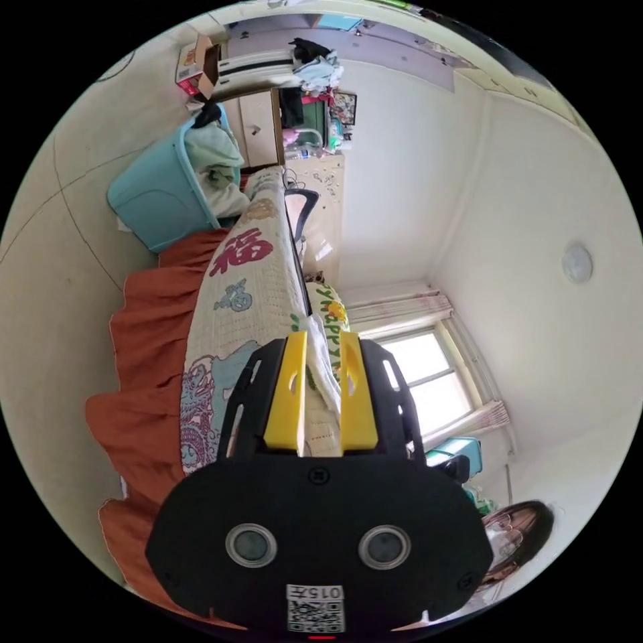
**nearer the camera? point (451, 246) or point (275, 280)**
point (275, 280)

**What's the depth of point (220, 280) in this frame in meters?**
0.30 m

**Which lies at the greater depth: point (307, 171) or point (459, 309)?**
point (459, 309)

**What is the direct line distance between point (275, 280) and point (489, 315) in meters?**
3.14 m

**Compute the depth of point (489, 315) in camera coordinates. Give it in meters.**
2.13 m

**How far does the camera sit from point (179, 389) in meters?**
0.20 m

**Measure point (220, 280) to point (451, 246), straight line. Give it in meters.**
3.42 m

